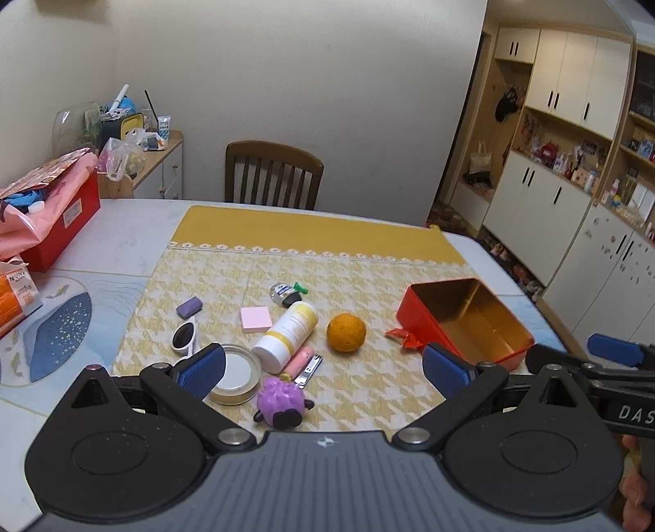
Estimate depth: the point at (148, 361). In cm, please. The depth is 33.7 cm.
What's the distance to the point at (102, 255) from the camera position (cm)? It's about 48.5 cm away.
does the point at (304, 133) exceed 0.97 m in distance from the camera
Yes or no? yes
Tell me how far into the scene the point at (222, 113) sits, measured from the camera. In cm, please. Estimated at 112.3 cm.
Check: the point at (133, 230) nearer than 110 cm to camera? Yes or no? yes
